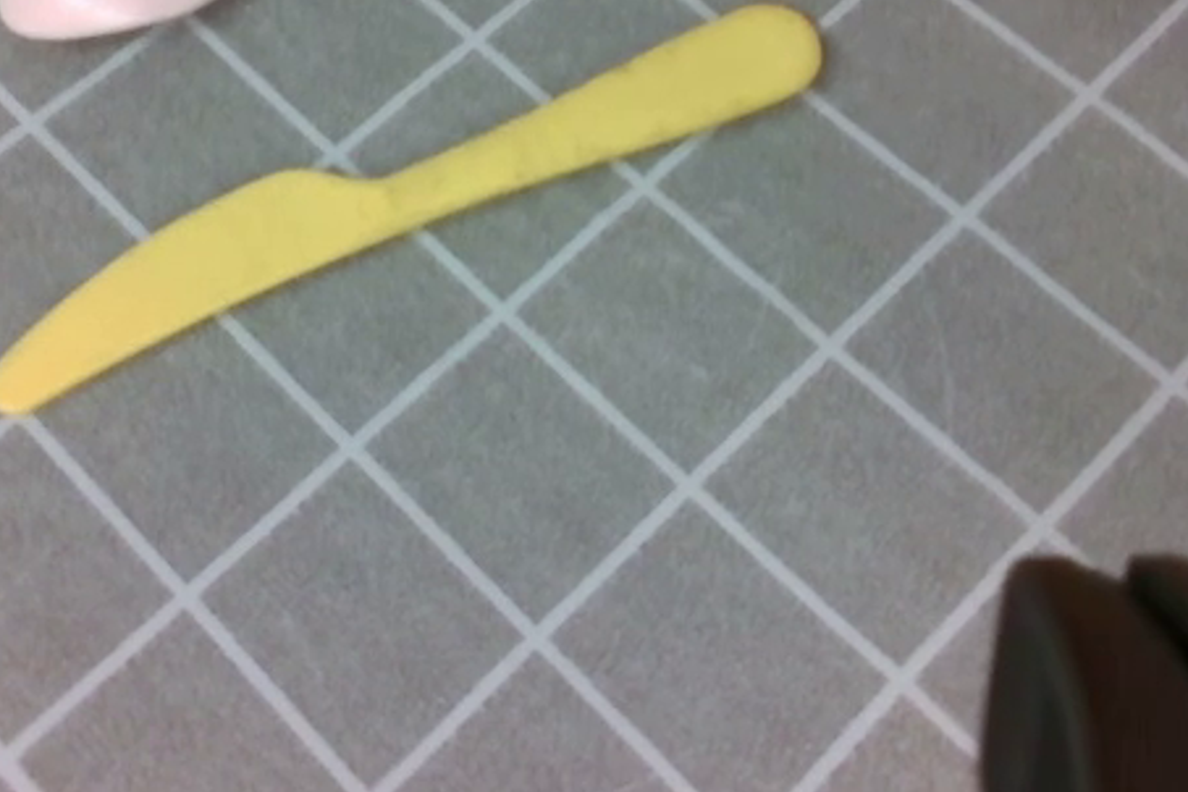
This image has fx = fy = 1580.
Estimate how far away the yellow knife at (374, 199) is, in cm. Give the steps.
True span ≈ 17.3 cm
Opposite edges: (11, 350), (808, 21)
Apparent span = √((808 − 11)² + (350 − 21)²) = 862 px
Distance from the camera = focal length × true span ÷ apparent span = 1580 × 17.3 ÷ 862 = 31.7 cm
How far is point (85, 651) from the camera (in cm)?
28.3
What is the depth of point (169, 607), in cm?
28.6
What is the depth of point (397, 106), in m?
0.330
